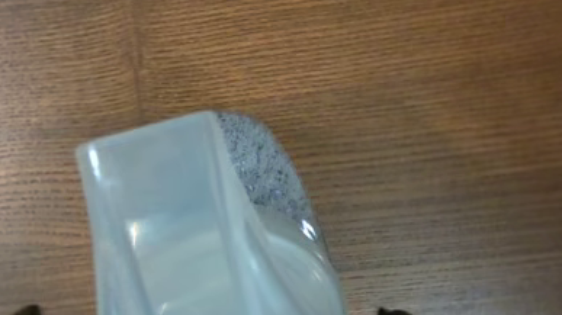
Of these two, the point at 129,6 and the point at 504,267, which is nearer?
the point at 129,6

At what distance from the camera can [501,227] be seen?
0.229 meters

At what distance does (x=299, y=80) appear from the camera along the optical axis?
0.210 meters

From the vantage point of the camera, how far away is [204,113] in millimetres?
202

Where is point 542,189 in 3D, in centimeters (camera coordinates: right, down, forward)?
(11.8, 1.5, 23.0)

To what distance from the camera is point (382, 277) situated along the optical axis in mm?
222

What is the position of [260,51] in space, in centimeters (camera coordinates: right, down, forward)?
(-0.9, -4.6, 20.7)

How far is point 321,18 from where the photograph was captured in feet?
0.689

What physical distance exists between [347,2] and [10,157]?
0.535ft

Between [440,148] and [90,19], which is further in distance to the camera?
[440,148]

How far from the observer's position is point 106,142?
19.8 cm

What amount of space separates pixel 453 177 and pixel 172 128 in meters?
0.128

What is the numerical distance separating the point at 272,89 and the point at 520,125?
11.4 cm

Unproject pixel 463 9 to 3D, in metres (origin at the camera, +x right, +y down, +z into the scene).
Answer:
(0.080, -0.066, 0.219)

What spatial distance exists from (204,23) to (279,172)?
0.072m

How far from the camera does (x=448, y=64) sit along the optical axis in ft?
0.721

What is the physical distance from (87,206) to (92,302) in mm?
44

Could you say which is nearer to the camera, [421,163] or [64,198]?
[64,198]

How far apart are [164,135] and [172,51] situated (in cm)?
3.7

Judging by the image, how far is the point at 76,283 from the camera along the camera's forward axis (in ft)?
0.662

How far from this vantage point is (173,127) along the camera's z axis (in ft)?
0.655
